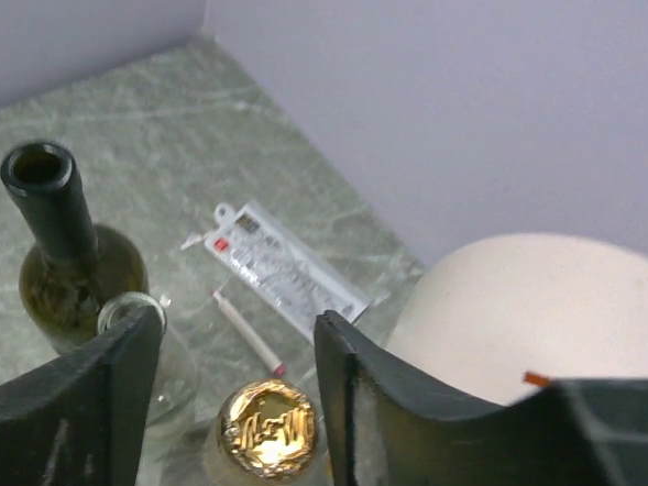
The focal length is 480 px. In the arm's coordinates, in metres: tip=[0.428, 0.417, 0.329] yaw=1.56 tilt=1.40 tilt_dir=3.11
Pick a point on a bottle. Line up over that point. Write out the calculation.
Bottle: at (84, 263)
Spot straight below the gripper: (196, 461)
Offset right in the picture ≈ -0.073 m
Offset up in the picture ≈ 0.066 m
Picture right, in the arm's axes = (cos(yaw), sin(yaw)) = (cos(1.56), sin(1.56)) = (0.011, 1.000)
Picture up, in the arm's axes = (-sin(yaw), cos(yaw)) = (-1.000, 0.011)
Move = offset right · picture right + offset up · picture up = -0.073 · (0.011, 1.000) + 0.066 · (-1.000, 0.011) = (-0.067, -0.072) m
Target = tip + move = (0.428, 0.417) + (-0.067, -0.072) = (0.361, 0.345) m
Distance to move = √((-0.067)² + (-0.072)²) = 0.098 m
Lined up before moving (within 0.02 m)? 0.098 ≥ 0.02, so no
